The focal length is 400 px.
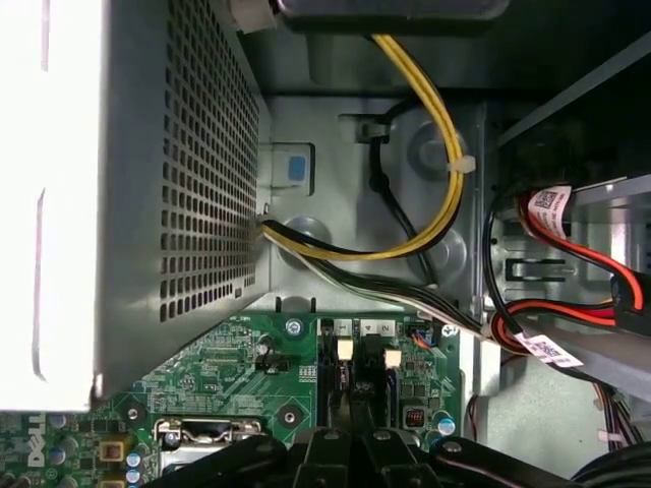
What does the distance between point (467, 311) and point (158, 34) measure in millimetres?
178

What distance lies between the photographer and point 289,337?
0.192 m

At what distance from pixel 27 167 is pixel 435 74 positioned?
6.42 inches

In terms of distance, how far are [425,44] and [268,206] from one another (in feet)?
0.316

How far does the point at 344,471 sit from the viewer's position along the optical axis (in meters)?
0.086

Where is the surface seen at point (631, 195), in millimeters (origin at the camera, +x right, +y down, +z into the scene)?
(85, -15, 110)

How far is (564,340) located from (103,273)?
127 millimetres

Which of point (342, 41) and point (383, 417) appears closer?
point (342, 41)

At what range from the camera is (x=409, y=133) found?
203mm

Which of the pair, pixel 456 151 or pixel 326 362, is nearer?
pixel 456 151

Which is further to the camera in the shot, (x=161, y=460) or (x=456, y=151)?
(x=161, y=460)

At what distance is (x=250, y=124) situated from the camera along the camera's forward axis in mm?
146

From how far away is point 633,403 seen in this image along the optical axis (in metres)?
0.149

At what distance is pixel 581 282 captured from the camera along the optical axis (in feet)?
0.641

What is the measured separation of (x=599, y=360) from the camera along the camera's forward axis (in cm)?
11.0

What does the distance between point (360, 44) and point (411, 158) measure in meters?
0.069

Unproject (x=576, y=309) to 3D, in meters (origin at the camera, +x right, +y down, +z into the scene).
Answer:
(0.087, 0.021, 0.137)

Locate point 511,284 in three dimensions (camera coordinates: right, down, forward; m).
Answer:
(0.091, 0.017, 0.196)

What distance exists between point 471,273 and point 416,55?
0.347 feet

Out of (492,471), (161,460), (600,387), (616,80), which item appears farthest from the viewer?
(161,460)

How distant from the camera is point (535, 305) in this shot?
0.152m

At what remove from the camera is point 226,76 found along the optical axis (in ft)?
0.358

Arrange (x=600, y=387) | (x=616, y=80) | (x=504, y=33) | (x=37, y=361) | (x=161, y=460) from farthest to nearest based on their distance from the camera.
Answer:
(x=161, y=460) > (x=600, y=387) > (x=504, y=33) > (x=616, y=80) > (x=37, y=361)
